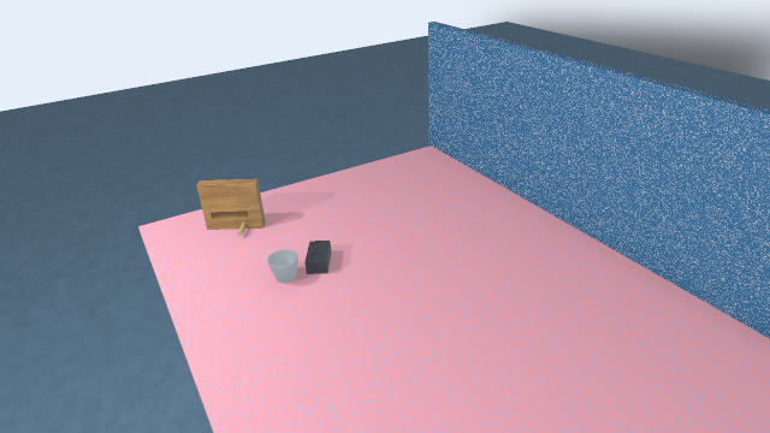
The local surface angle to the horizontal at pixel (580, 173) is 90 deg.
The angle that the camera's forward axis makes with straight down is 60 deg.
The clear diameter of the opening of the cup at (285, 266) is 56 mm.
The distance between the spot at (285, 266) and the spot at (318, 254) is 88 mm.
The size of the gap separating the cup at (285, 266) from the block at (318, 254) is 14 mm.
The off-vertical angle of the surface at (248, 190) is 1 deg.
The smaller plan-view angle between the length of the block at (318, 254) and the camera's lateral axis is 89 deg.
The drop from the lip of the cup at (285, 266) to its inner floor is 41 mm.
